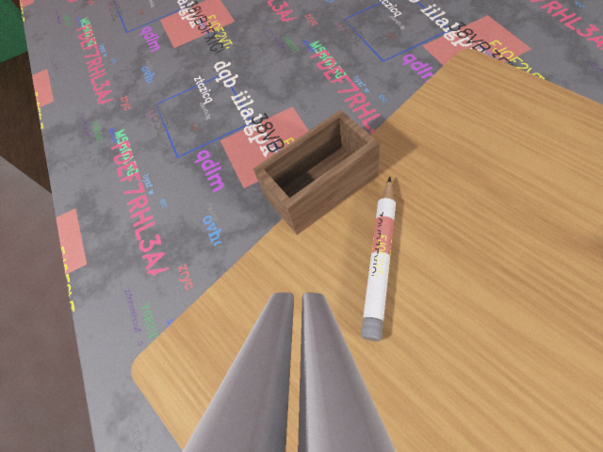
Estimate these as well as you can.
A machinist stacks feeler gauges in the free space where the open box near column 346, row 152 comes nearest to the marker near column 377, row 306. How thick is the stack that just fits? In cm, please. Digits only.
1.0
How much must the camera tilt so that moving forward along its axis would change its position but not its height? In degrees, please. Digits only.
61
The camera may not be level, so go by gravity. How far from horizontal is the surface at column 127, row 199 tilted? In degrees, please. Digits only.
0
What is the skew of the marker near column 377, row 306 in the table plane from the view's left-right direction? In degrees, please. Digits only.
79
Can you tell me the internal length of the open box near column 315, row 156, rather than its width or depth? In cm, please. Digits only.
7.1
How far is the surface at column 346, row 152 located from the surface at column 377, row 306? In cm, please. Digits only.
13.5
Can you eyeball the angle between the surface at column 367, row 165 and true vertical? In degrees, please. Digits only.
0
